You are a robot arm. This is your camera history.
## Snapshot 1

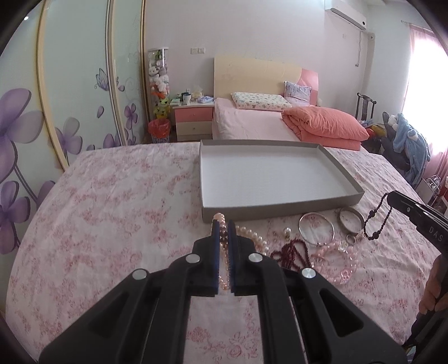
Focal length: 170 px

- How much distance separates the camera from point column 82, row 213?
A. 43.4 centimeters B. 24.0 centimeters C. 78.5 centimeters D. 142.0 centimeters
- B. 24.0 centimeters
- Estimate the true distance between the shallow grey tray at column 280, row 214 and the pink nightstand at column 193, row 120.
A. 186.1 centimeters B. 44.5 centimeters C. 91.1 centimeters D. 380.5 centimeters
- A. 186.1 centimeters
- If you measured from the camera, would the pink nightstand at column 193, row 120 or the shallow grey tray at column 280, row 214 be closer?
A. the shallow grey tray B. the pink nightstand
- A. the shallow grey tray
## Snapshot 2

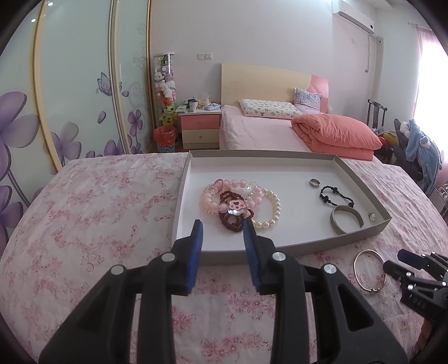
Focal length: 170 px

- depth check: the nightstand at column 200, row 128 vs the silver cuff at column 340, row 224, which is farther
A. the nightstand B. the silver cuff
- A. the nightstand
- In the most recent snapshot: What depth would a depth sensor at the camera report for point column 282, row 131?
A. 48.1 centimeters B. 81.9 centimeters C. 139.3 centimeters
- C. 139.3 centimeters
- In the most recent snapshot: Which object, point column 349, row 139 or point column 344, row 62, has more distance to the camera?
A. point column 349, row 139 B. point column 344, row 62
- B. point column 344, row 62
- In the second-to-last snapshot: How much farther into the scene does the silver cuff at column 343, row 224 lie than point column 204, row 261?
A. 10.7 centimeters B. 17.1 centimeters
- B. 17.1 centimeters
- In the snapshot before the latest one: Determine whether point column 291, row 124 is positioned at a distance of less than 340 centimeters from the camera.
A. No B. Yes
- B. Yes
